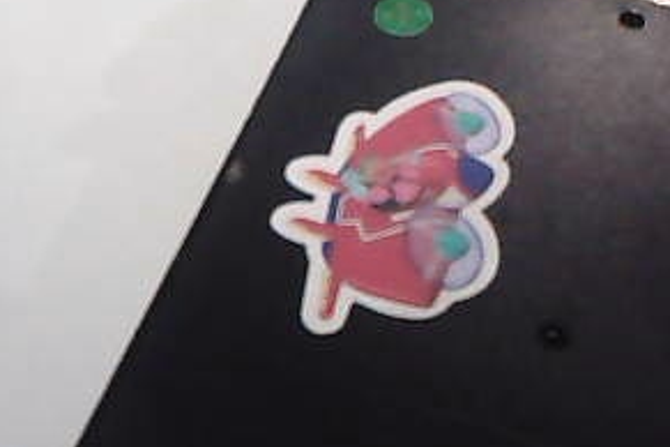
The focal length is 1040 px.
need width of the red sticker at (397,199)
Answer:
3.4 cm
